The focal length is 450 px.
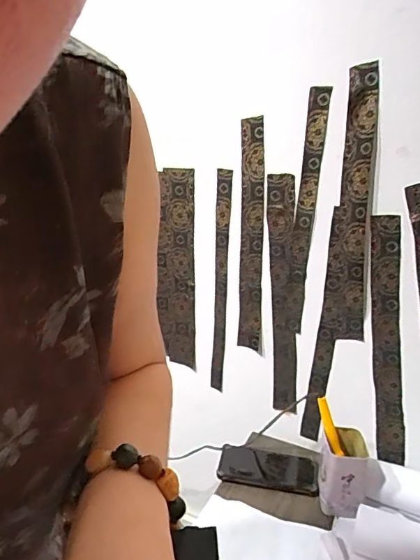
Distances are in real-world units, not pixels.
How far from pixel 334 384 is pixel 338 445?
108 mm

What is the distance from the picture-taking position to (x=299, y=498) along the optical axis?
735 millimetres

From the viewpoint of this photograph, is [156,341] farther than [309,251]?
No

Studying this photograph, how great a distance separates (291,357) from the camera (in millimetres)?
835

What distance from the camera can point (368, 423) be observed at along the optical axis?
0.771m

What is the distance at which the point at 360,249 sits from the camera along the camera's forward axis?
2.348ft

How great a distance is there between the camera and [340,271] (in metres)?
0.743

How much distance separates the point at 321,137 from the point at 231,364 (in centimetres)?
45.6

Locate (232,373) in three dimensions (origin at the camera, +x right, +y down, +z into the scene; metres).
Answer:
(0.046, 0.189, 0.900)

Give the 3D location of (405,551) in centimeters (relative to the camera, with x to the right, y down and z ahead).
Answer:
(27.0, 37.5, 61.8)

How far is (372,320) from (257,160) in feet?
1.085

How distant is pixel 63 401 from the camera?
23.8cm

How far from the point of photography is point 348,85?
66.1 centimetres

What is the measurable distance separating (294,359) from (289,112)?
0.432 meters

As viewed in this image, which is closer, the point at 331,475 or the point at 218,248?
the point at 331,475

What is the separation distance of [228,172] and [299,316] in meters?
0.286

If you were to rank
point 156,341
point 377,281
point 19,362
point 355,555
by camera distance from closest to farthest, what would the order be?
point 19,362 < point 156,341 < point 355,555 < point 377,281

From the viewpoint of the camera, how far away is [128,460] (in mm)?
264

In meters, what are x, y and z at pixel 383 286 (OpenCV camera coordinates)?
(0.278, 0.011, 0.718)

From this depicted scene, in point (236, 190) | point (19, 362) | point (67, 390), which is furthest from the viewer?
point (236, 190)

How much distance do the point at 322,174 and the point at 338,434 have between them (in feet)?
1.393

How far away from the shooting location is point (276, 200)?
0.764 meters

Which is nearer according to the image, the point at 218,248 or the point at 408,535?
the point at 408,535
